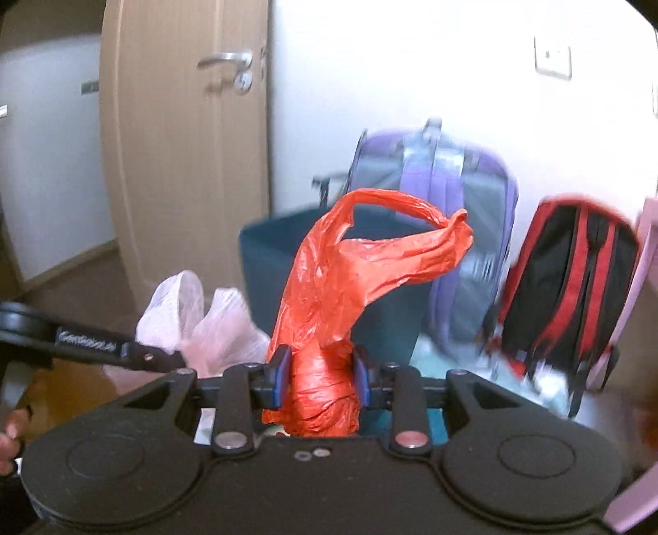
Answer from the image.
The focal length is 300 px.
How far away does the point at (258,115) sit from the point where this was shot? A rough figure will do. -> Close to 70 cm.
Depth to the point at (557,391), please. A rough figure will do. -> It's about 45 cm away.
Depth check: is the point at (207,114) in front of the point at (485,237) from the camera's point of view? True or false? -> False.
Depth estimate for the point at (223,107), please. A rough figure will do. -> 71 cm, roughly.
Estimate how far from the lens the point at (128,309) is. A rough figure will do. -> Maybe 134 cm.
